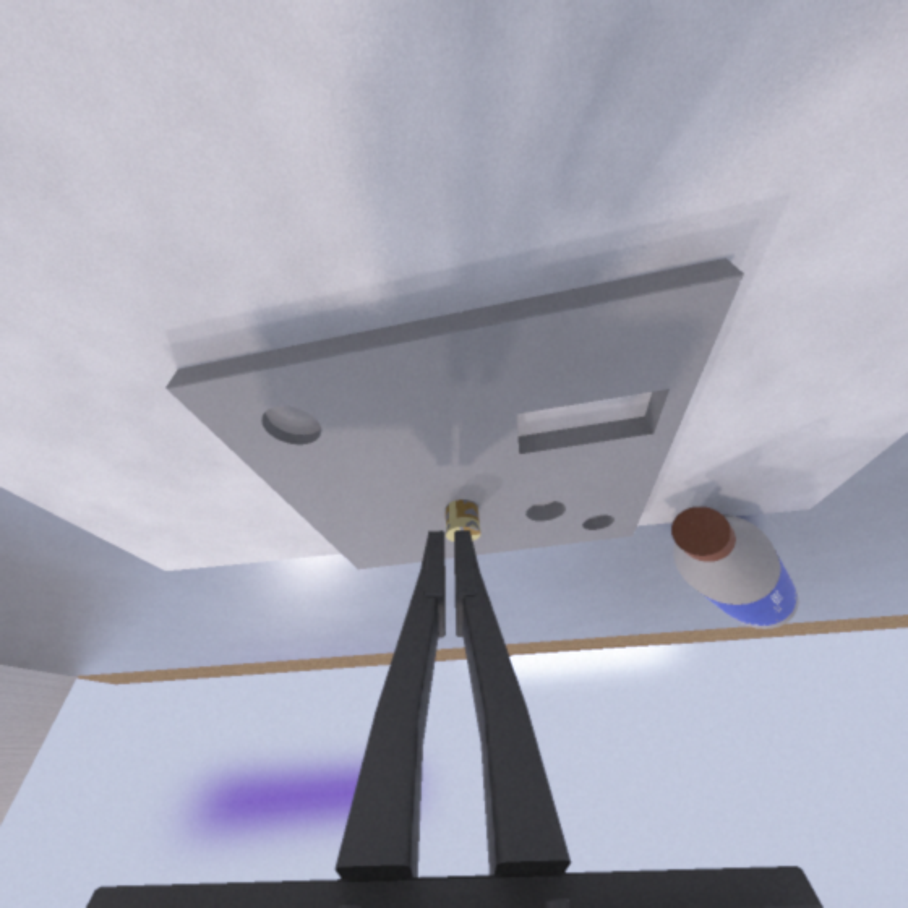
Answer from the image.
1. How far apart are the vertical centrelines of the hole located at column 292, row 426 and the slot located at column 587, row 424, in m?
0.129 m
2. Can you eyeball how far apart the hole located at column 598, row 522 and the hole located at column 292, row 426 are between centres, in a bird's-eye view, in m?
0.191 m
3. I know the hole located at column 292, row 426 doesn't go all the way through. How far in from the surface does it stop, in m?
0.006 m
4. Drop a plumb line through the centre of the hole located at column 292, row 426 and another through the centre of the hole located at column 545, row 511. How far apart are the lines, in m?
0.150 m
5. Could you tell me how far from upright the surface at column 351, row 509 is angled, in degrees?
90°
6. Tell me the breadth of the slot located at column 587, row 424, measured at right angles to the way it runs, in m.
0.028 m
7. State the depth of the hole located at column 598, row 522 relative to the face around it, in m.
0.008 m
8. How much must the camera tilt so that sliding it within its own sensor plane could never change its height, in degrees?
51°
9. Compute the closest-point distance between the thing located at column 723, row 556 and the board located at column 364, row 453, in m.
0.017 m
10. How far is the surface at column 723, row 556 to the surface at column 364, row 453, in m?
0.210 m
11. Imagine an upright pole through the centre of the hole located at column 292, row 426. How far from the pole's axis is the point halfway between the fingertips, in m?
0.068 m
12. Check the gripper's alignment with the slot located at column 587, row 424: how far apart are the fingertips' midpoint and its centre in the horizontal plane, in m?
0.066 m
